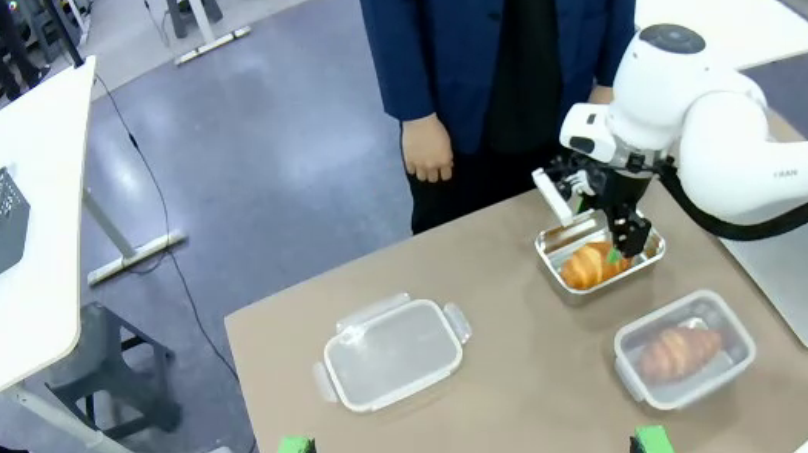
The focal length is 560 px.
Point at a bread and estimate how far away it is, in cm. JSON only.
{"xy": [586, 269], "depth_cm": 81.9}
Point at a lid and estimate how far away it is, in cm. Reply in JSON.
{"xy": [711, 349], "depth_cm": 76.4}
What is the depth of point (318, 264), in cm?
198.1
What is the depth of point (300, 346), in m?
0.810
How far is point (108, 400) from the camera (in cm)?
168.4
